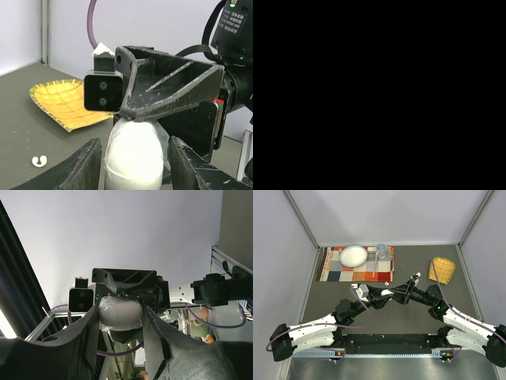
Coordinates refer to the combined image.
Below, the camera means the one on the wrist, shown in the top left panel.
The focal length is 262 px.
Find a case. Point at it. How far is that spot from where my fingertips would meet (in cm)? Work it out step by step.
Where the fingertips would meet: pixel (134, 144), depth ≈ 14.9 cm
Case: pixel (131, 167), depth ≈ 10.6 cm
Forward = object depth − fingertip depth = 10.6 − 14.9 = -4.3 cm
Right of the fingertips ≈ -0.1 cm
Down from the fingertips ≈ 0.4 cm
Distance = √(forward² + right² + down²) = √((-4.3)² + (-0.1)² + 0.4²) = 4.3 cm
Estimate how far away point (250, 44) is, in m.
0.235
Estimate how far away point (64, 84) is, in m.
0.750
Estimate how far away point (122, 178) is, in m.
0.105
